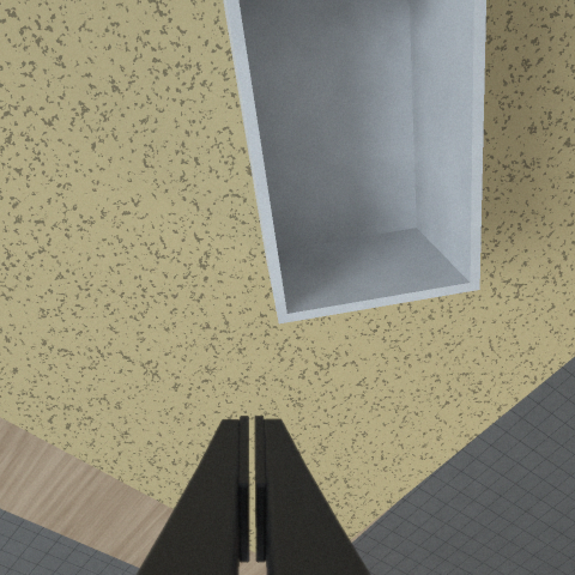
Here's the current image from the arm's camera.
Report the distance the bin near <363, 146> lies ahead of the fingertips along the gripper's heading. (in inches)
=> 8.3 in from the fingertips.
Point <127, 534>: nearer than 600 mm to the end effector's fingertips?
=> yep
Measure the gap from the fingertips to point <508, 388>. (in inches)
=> I estimate 12.5 in.
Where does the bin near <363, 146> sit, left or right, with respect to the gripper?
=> For the bin near <363, 146>, it's right.
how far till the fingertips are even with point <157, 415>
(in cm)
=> Around 21.8 cm forward.
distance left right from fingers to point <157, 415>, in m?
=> For point <157, 415>: 0.062 m to the left.
